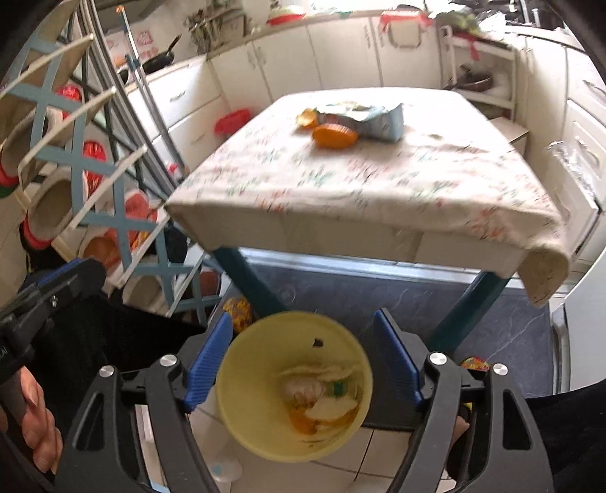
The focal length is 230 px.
Looking at pixel column 321, row 135 and pixel column 379, row 195, the one further back is pixel column 321, row 135.
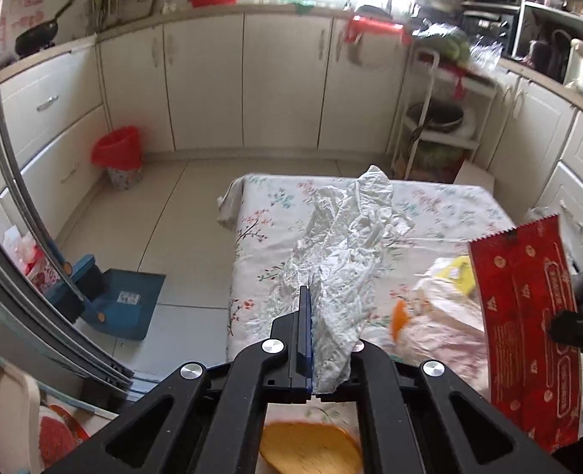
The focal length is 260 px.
Looking at pixel column 352, row 84 and pixel column 348, row 166, the one further back is pixel column 348, row 166.
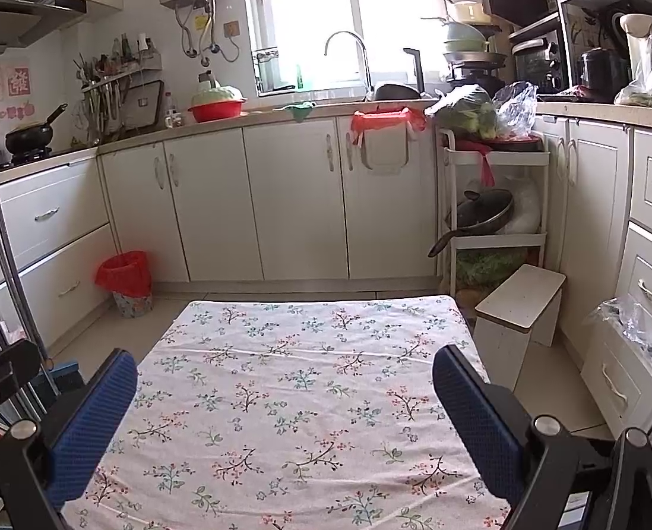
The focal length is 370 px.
Looking at pixel column 436, row 209 and pixel column 72, row 377, the one further back is pixel column 436, row 209.
